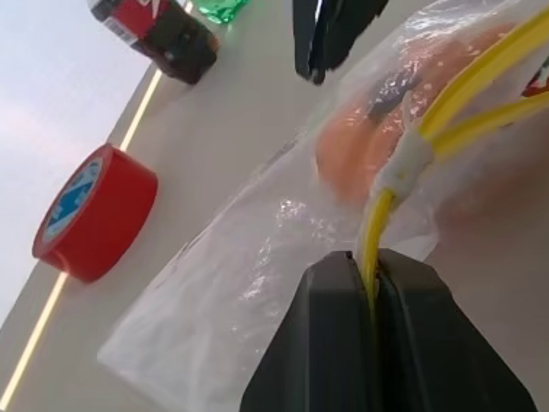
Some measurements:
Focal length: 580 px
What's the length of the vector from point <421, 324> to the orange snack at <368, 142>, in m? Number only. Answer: 0.139
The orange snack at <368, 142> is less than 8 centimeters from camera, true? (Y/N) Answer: N
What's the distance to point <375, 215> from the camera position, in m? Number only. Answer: 0.091
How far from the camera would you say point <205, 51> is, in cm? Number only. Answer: 59.2
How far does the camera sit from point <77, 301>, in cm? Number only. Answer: 51.1
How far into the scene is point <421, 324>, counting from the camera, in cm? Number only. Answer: 6.9
